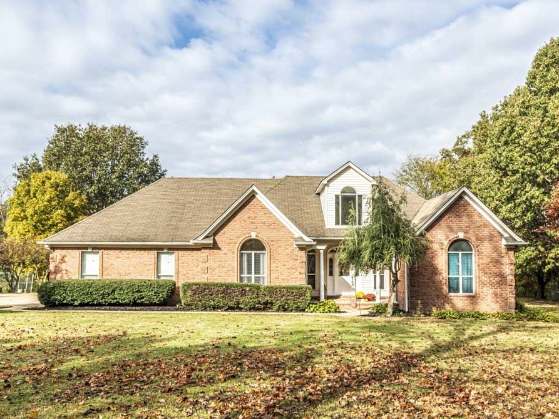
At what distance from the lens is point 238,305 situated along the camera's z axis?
73.1ft

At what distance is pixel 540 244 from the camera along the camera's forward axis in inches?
1115

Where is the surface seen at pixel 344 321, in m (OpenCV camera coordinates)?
(2.42, 4.20, 18.44)

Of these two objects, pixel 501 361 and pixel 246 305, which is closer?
pixel 501 361

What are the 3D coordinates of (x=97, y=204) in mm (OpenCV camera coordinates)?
(-19019, -546, 49025)

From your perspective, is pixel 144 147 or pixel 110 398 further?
pixel 144 147

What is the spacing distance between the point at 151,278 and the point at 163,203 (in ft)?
17.0

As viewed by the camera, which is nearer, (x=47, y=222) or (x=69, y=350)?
(x=69, y=350)

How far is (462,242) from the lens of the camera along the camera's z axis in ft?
72.0

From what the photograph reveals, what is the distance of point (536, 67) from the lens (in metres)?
30.5

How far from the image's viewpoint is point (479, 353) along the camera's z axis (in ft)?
39.9

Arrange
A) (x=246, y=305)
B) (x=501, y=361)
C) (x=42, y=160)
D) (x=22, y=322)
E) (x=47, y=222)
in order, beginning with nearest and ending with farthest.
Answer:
(x=501, y=361) → (x=22, y=322) → (x=246, y=305) → (x=47, y=222) → (x=42, y=160)

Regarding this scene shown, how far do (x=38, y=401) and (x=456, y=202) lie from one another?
1892cm

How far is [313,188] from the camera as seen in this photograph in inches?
1179

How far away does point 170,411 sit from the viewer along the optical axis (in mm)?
6805

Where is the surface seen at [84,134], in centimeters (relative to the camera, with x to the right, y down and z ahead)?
(-1992, -762, 4762)

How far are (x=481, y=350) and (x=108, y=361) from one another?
9.00 metres

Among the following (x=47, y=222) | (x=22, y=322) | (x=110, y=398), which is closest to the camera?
(x=110, y=398)

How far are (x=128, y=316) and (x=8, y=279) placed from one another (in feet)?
94.1

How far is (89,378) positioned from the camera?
8.45m

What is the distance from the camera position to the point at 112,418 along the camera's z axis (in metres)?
6.42

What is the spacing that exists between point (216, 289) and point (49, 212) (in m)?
23.5

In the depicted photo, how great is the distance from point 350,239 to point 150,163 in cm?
3454
